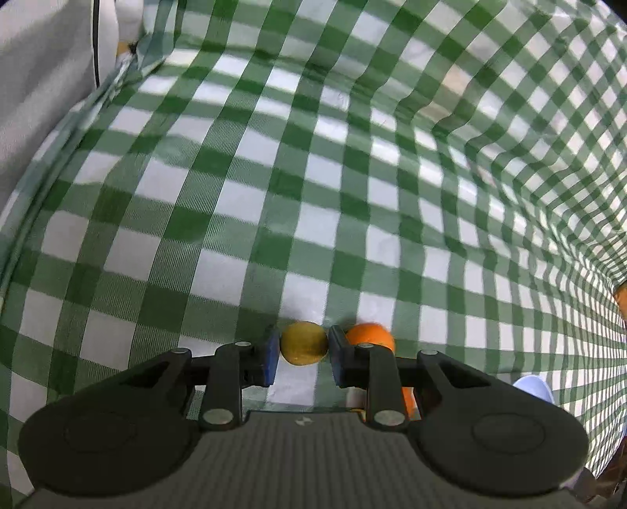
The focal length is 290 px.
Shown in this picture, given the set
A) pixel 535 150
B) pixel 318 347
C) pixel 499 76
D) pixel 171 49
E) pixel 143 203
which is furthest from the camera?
pixel 535 150

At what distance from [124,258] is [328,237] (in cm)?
14.9

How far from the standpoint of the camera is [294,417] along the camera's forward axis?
6.1cm

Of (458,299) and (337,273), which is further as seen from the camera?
(458,299)

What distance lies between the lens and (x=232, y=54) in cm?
26.1

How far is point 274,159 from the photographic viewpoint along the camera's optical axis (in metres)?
0.232

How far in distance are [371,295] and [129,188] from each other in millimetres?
200

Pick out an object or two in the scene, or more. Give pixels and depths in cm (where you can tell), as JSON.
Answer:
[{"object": "small yellow fruit", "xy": [304, 343], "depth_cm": 14.7}, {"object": "orange", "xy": [368, 337]}]

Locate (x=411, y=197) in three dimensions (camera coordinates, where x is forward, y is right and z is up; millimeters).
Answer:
(278, 107, 64)

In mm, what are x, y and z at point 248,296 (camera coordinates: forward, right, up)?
(188, -38, -23)

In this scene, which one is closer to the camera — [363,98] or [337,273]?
[337,273]

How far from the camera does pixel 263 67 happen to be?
0.270 m

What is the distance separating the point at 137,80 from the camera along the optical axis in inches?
8.24

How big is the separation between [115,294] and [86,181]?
9.1 cm

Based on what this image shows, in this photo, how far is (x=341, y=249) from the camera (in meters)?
0.227

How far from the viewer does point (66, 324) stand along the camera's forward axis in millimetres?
132

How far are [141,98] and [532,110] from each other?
470 millimetres

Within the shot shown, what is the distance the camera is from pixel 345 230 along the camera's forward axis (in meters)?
0.233
